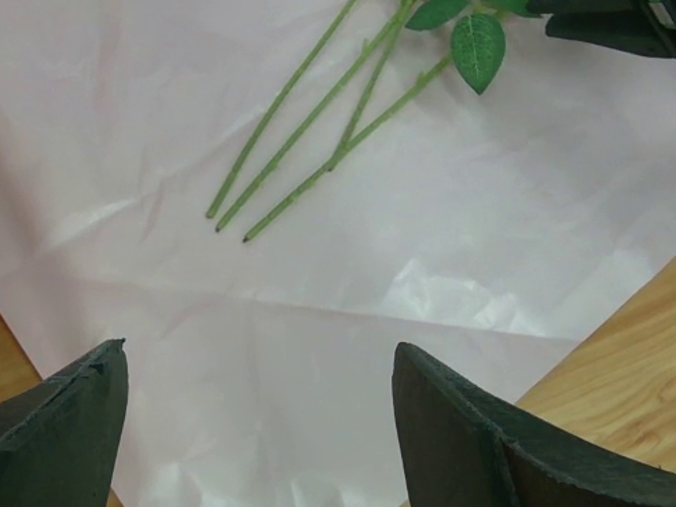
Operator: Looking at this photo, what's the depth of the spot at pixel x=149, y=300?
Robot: 15.1 in
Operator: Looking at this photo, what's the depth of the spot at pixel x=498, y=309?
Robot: 15.9 in
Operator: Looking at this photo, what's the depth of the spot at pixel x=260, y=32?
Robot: 18.7 in
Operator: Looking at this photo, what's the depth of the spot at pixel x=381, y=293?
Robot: 15.8 in
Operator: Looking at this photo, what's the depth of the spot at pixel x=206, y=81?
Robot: 17.8 in
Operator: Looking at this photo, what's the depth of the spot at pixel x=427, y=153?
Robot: 17.5 in
